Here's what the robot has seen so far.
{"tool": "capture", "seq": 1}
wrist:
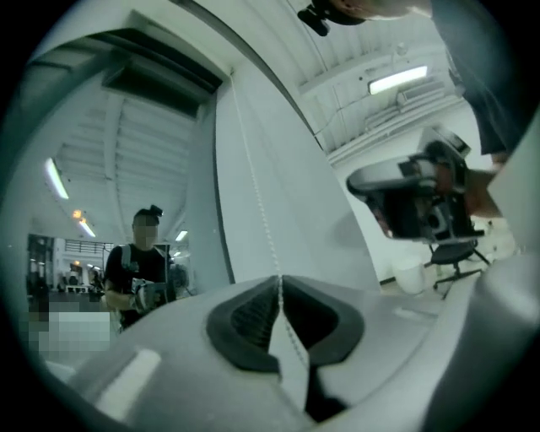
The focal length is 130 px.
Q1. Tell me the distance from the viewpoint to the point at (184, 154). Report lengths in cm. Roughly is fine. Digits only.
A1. 160

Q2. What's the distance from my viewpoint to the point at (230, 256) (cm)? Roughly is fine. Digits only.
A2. 35

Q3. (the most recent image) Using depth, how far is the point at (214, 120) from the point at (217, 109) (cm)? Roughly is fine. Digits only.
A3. 11

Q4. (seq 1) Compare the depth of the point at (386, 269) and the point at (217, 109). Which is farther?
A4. point at (386, 269)

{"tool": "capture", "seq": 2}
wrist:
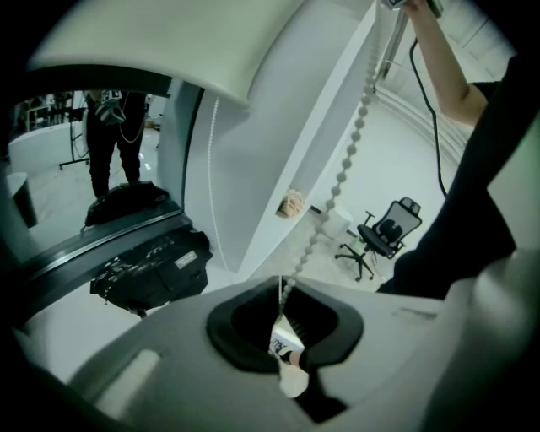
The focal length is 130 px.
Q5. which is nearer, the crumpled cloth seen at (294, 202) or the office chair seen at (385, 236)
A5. crumpled cloth

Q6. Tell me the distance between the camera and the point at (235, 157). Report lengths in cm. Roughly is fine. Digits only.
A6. 29

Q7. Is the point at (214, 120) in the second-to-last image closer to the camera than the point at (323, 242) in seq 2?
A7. yes

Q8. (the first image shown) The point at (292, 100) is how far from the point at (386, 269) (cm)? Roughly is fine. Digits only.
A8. 292

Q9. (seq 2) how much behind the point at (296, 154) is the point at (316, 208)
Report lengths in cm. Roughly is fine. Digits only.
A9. 237

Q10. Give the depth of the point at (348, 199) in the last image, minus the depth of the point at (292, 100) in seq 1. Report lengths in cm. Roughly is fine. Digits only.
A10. 112

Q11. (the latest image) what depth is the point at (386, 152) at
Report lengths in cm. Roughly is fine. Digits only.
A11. 166

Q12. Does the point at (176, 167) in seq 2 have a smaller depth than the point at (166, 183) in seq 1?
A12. yes

